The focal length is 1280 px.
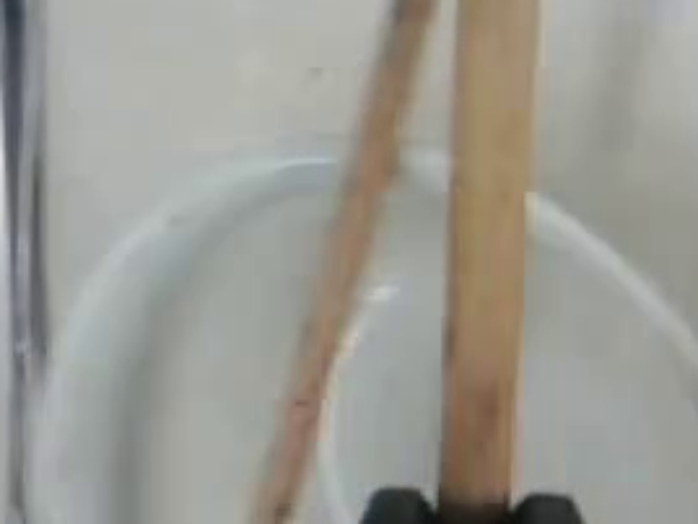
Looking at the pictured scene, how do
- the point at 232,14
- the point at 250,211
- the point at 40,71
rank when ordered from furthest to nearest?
the point at 40,71
the point at 232,14
the point at 250,211

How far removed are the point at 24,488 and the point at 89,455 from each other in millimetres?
80

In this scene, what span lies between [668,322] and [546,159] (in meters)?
0.036

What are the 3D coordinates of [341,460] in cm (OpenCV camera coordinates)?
(-0.1, 3.8, 24.5)

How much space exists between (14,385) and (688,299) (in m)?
0.158

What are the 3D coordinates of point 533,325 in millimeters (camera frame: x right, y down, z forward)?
(33, 12, 230)

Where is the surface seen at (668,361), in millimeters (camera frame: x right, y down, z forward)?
(56, 17, 219)

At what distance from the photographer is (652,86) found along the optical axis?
0.699 ft

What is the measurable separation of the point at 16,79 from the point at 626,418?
14.9cm

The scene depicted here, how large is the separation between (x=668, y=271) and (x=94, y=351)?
98 millimetres

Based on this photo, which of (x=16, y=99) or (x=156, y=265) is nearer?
(x=156, y=265)

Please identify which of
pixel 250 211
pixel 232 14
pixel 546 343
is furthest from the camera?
pixel 232 14

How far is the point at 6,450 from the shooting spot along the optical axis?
0.990 feet

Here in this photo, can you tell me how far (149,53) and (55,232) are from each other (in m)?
0.048

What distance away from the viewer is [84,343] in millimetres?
214

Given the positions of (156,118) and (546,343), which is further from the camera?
(156,118)

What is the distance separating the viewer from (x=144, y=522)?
24.0cm

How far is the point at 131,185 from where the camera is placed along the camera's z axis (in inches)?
10.73

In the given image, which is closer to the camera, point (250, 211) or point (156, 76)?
point (250, 211)

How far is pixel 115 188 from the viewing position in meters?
0.275

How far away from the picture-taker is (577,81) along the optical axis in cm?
21.9

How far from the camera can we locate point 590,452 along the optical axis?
22.9 cm

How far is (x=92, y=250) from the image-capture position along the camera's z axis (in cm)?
28.1
